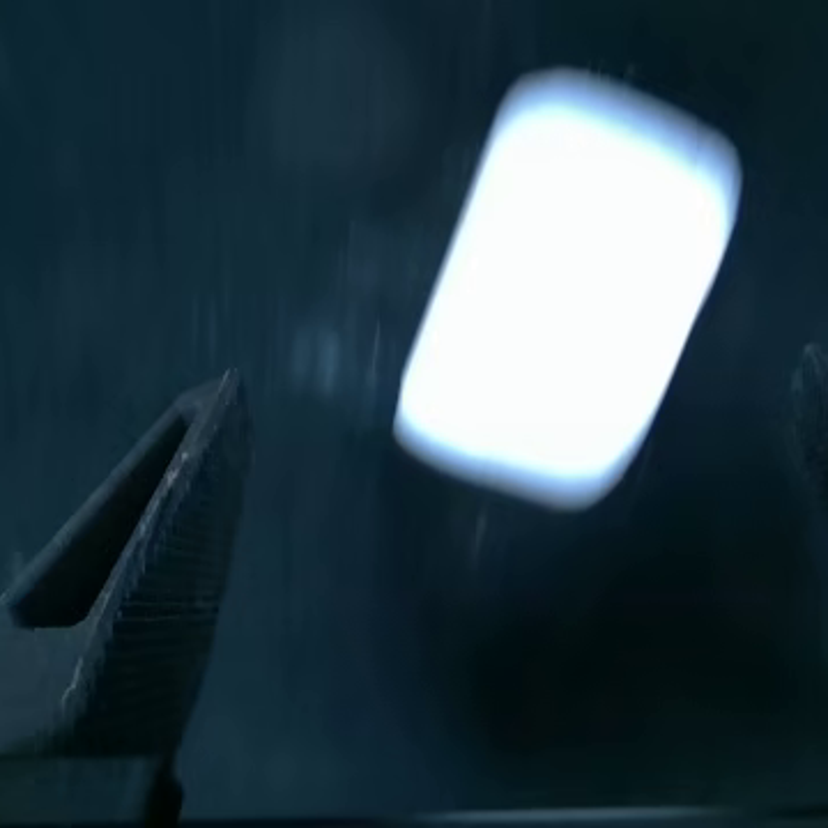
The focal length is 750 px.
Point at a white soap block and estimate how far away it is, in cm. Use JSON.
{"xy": [585, 251], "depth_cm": 17.3}
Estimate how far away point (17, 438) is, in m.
0.196
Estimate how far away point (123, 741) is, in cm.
7.6
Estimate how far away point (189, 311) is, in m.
0.191
